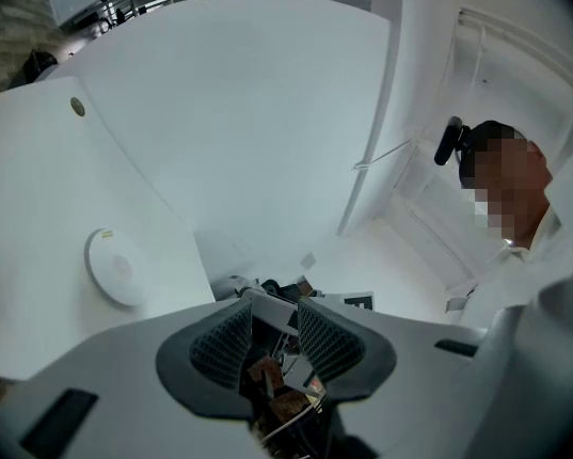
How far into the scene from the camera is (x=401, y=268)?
2206 millimetres

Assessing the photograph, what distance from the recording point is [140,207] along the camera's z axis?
389 mm

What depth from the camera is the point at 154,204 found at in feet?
1.622

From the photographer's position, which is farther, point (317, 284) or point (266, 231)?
point (317, 284)

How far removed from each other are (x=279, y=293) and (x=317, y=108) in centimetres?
130.2

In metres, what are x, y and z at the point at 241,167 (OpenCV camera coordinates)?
(-0.215, -0.299, 0.718)

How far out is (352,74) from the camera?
611 millimetres

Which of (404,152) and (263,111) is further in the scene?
(404,152)

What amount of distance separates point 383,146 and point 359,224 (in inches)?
55.63

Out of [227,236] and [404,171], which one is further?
[404,171]

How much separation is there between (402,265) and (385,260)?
30.0cm

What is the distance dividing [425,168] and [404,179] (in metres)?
0.365

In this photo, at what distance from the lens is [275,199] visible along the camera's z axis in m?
1.035

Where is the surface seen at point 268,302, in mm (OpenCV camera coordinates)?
(-20, 85, 178)

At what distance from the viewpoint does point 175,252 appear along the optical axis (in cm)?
51.3

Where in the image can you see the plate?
(114,265)

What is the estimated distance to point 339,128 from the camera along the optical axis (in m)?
0.873

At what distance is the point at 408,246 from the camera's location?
7.723ft
